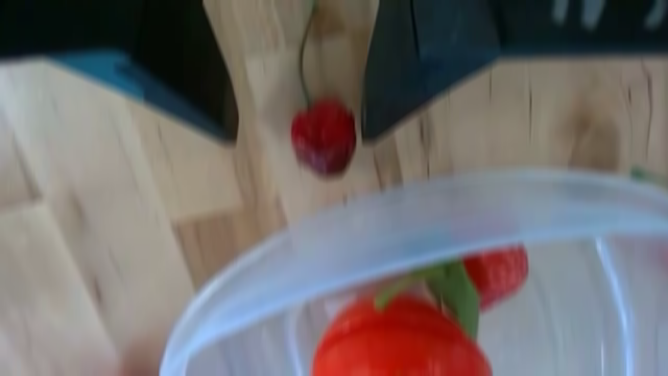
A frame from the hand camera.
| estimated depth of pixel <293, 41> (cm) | 11 |
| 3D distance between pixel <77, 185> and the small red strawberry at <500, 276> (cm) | 15 |
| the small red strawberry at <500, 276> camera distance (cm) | 9 |
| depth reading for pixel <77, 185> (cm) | 13 |
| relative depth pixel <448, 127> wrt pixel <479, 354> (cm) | 3 |
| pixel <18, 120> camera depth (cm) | 12 |
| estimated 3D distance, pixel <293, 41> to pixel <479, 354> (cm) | 11 |
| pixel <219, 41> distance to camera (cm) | 11 |
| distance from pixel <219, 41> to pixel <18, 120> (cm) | 8 |
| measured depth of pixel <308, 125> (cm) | 10 |
